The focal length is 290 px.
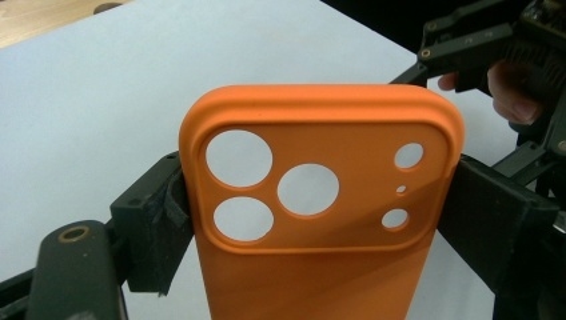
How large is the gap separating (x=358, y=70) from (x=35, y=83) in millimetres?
356

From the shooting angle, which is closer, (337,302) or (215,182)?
(215,182)

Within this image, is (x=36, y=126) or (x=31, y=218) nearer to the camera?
(x=31, y=218)

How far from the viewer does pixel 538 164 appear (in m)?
0.138

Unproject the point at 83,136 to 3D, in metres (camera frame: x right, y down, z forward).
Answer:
(-0.171, -0.020, 0.246)

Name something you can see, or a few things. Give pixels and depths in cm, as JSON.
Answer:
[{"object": "case", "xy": [321, 266], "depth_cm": 8.4}]

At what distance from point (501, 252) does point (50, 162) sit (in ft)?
0.939

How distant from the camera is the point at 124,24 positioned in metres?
0.334

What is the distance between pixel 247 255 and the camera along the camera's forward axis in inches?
3.18

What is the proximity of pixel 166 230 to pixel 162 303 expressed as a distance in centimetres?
15.9

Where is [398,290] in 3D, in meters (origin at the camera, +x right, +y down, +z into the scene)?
(0.036, 0.041, 0.091)

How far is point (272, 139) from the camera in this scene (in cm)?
6.5

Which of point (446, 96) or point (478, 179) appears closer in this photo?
point (478, 179)

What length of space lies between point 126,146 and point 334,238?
230 millimetres

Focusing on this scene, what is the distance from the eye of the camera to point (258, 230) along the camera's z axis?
237 millimetres

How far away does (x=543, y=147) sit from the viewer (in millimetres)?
137

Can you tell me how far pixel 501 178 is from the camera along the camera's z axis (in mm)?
67

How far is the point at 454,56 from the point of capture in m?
0.171
